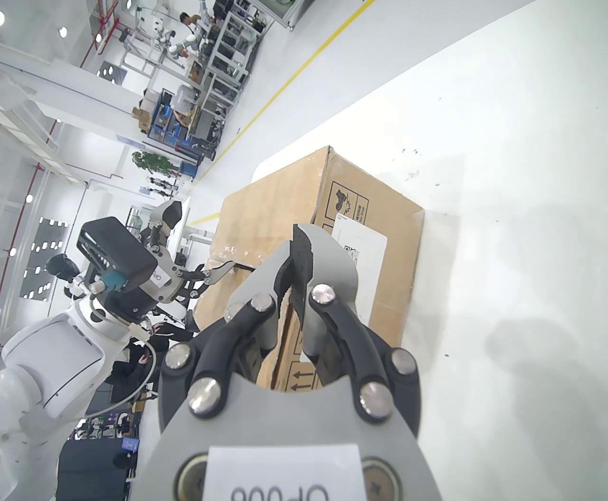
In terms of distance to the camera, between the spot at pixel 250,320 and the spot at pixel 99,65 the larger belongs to the spot at pixel 99,65.
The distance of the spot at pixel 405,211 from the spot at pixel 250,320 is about 21.9 centimetres.
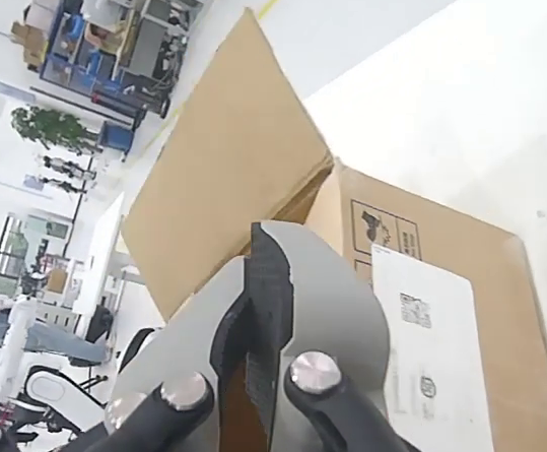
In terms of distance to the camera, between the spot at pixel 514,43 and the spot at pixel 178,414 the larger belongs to the spot at pixel 514,43.
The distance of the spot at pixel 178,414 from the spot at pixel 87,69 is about 567.2 centimetres.
